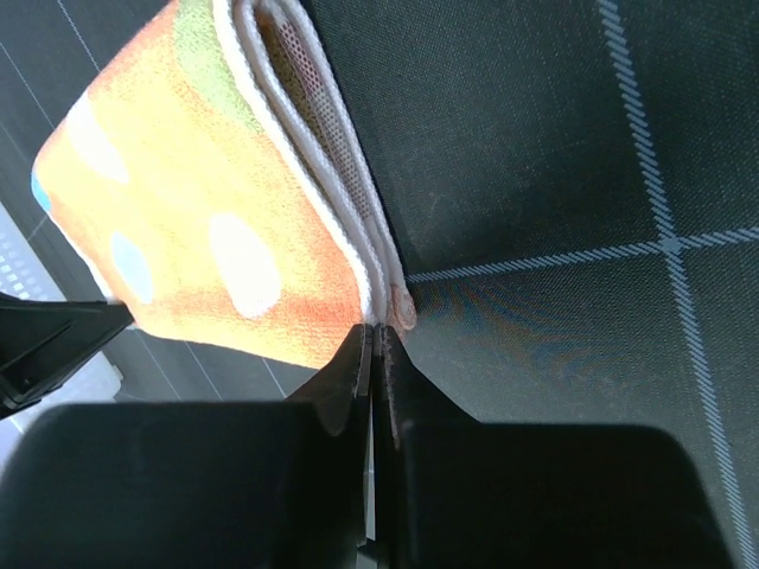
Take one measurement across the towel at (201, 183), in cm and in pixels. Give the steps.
Actual span ≈ 12.5 cm
Edges: (142, 31), (270, 357)
Span in pixels = √((270 − 142)² + (357 − 31)²) = 350 px
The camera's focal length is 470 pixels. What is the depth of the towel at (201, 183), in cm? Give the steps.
Depth = focal length × actual span / span in pixels = 470 × 12.5 / 350 = 16.8 cm
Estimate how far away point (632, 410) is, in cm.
12.7
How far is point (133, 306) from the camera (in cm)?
30.3
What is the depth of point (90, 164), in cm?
22.2
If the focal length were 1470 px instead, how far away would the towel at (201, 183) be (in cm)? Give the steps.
Depth = focal length × actual span / span in pixels = 1470 × 12.5 / 350 = 52.5 cm
